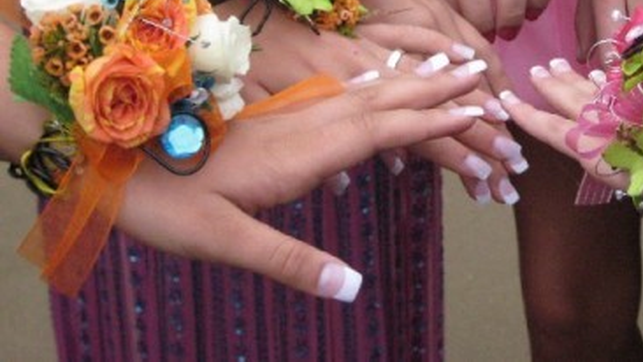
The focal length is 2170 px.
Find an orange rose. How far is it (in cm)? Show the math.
Position in the image: (120, 97)
Endpoints: (71, 79), (169, 115)
Size in the image = √((169 - 71)² + (115 - 79)²) = 104 px
Physical size ≈ 4.5 cm
Distance from the camera = focal length · physical size / size in the image = 2170 · 4.5 / 104 = 93.9 cm
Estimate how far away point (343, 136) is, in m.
0.972
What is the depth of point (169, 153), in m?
0.945
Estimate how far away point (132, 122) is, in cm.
93.0
